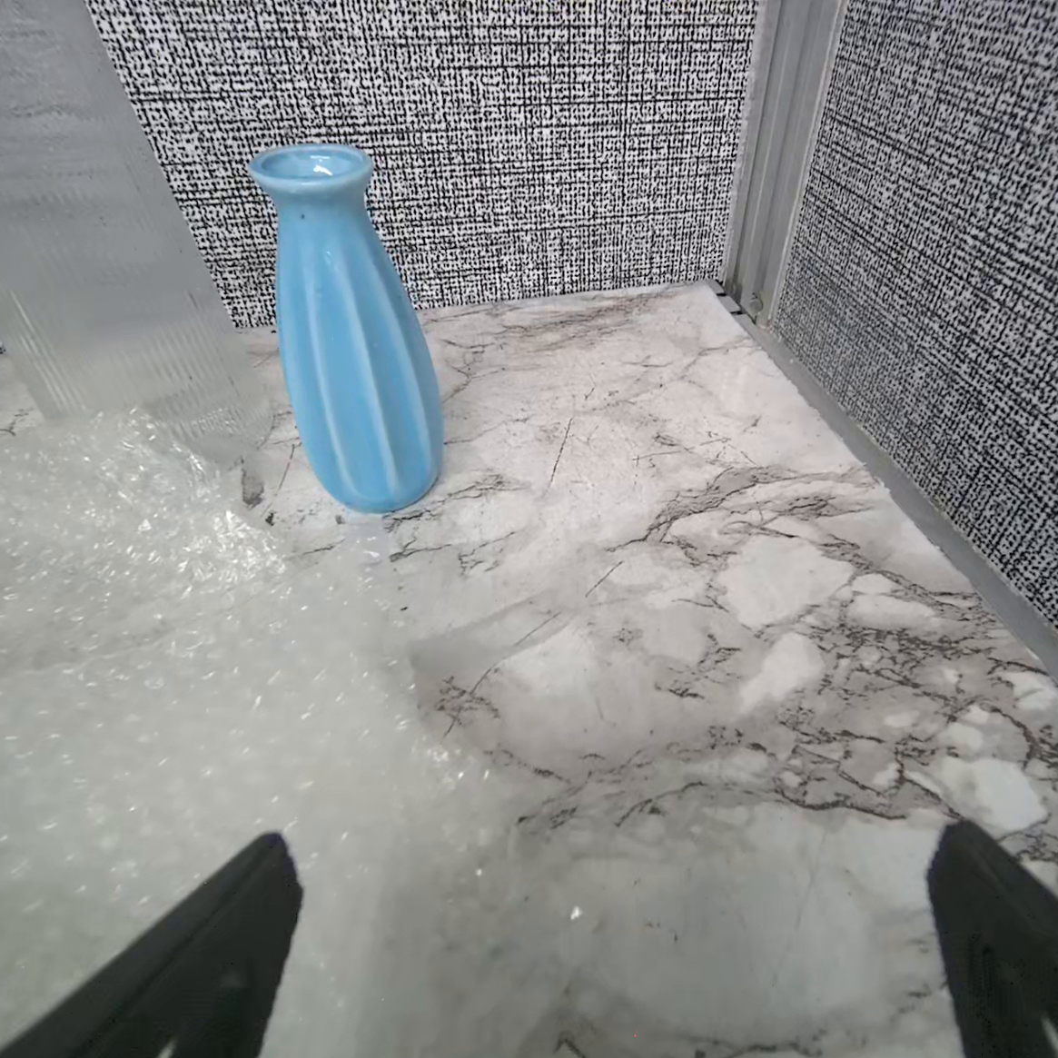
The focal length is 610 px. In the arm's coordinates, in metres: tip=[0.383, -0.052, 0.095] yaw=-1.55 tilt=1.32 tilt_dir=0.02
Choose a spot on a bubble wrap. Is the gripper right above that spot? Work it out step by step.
Bubble wrap: at (28, 709)
Going straight down, the gripper lands at: (593, 1027)
Gap right in the picture ≈ -0.193 m
Gap up in the picture ≈ 0.080 m
Picture right, in the arm's axes = (cos(yaw), sin(yaw)) = (cos(-1.55), sin(-1.55)) = (0.021, -1.000)
Picture up, in the arm's axes = (-sin(yaw), cos(yaw)) = (1.000, 0.021)
Move = gap right × picture right + gap up × picture up = -0.193 × (0.021, -1.000) + 0.080 × (1.000, 0.021) = (0.076, 0.195) m
Goal = tip + move = (0.383, -0.052) + (0.076, 0.195) = (0.459, 0.143) m
Distance to move = √(0.076² + 0.195²) = 0.209 m
Lined up (within 0.02 m)? 0.209 ≥ 0.02, so no
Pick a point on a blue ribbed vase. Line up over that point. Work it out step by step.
Blue ribbed vase: at (350, 348)
Going straight down, the gripper lands at: (593, 1027)
Gap right in the picture ≈ -0.090 m
Gap up in the picture ≈ 0.167 m
Picture right, in the arm's axes = (cos(yaw), sin(yaw)) = (cos(-1.55), sin(-1.55)) = (0.021, -1.000)
Picture up, in the arm's axes = (-sin(yaw), cos(yaw)) = (1.000, 0.021)
Move = gap right × picture right + gap up × picture up = -0.090 × (0.021, -1.000) + 0.167 × (1.000, 0.021) = (0.165, 0.094) m
Goal = tip + move = (0.383, -0.052) + (0.165, 0.094) = (0.548, 0.042) m
Distance to move = √(0.165² + 0.094²) = 0.190 m
Lined up to begin with (within 0.02 m)? 0.190 ≥ 0.02, so no
